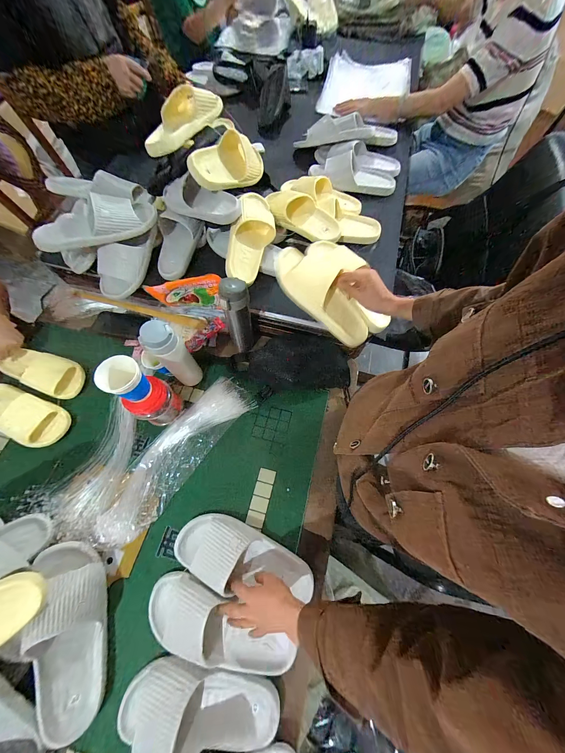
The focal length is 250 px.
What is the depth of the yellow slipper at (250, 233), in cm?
65.4
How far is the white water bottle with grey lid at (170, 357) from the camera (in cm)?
58.4
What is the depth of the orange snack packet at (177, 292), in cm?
58.2
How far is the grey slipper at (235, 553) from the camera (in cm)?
50.5
